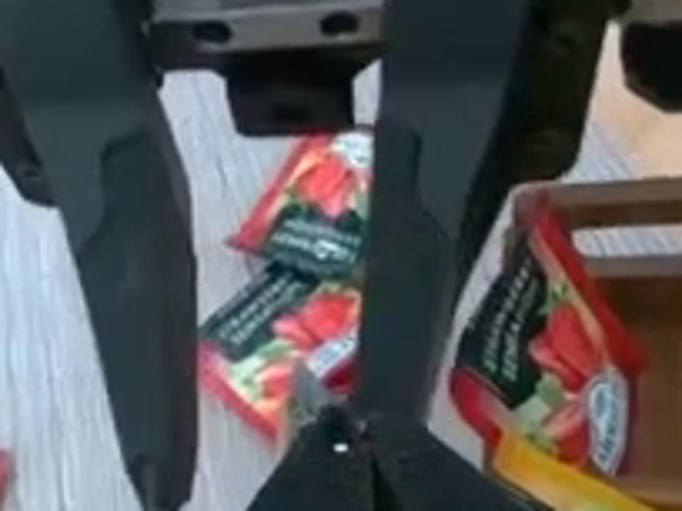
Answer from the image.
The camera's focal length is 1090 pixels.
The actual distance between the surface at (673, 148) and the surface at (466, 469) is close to 0.319 metres.
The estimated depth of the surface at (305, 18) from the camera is 0.172 metres.
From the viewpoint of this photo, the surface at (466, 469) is 0.091 metres away.
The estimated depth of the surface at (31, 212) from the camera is 0.453 metres.
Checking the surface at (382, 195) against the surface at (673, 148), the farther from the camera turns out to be the surface at (673, 148).
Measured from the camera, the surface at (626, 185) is 0.306 metres away.
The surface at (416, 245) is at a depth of 0.141 metres.
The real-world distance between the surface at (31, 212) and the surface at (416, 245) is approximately 0.343 metres.
